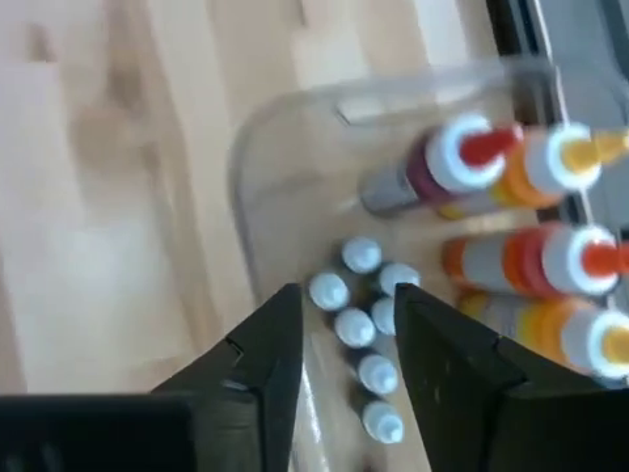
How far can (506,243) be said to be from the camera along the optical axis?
0.213 metres

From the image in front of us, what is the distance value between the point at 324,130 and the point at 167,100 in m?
0.093

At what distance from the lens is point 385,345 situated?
235 mm

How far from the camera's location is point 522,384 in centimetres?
6.0

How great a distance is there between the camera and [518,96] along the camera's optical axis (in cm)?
28.5

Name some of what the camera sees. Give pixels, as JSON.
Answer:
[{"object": "clear tray", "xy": [292, 131]}]

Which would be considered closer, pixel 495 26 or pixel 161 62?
pixel 161 62

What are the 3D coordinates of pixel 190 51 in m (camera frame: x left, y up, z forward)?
(0.072, 0.107, 0.247)

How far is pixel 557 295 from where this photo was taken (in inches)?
7.53

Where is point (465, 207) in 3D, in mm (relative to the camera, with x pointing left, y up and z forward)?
(-86, 16, 241)

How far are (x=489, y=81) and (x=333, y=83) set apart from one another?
10.9 centimetres

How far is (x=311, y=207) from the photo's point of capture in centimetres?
25.5

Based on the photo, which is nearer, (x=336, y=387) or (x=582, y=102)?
(x=336, y=387)

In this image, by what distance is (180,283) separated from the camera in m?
0.237

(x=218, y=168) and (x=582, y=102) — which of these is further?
(x=582, y=102)

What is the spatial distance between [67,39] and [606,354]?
30.6 centimetres

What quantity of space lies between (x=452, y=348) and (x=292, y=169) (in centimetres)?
19.2

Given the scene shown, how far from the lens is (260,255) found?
24.7 cm
